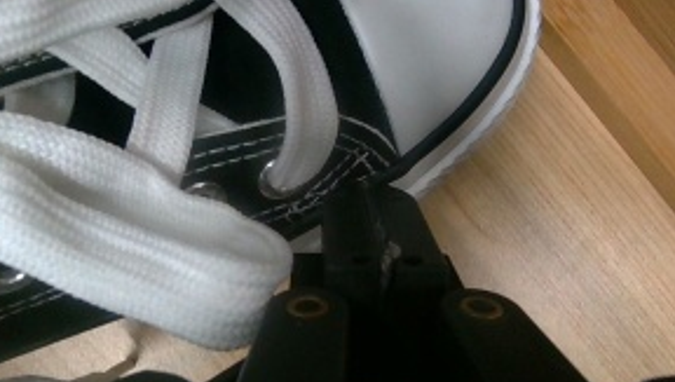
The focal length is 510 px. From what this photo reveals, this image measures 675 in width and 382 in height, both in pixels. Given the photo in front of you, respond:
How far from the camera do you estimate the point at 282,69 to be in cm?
11.1

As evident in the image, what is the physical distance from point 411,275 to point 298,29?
2.57 inches

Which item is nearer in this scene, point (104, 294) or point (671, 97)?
point (104, 294)

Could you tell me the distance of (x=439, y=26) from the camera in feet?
0.439

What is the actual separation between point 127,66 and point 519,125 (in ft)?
0.358

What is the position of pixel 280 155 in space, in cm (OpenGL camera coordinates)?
(-1.3, 0.8, -11.0)

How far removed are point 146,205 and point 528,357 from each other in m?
0.065

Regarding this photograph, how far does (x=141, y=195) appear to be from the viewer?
89mm

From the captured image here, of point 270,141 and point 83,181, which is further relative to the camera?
point 270,141

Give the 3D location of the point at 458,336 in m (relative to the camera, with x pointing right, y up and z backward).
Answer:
(0.016, -0.019, -0.067)

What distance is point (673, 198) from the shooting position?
6.13 inches

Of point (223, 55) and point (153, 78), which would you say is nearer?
point (153, 78)

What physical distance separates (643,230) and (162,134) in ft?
0.462

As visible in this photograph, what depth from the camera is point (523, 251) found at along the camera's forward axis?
150 millimetres

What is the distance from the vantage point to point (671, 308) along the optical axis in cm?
15.6

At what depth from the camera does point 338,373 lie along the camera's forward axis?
5.9 cm

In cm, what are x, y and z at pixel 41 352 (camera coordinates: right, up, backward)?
(-7.6, -4.1, -12.5)

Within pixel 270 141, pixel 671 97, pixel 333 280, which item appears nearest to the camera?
pixel 333 280

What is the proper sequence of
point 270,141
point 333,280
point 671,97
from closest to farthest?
point 333,280
point 270,141
point 671,97

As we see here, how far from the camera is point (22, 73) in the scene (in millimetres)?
96

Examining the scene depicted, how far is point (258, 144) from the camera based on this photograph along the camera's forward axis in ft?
0.356

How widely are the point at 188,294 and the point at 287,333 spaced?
1.03 inches

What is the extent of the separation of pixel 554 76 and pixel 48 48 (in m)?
0.135
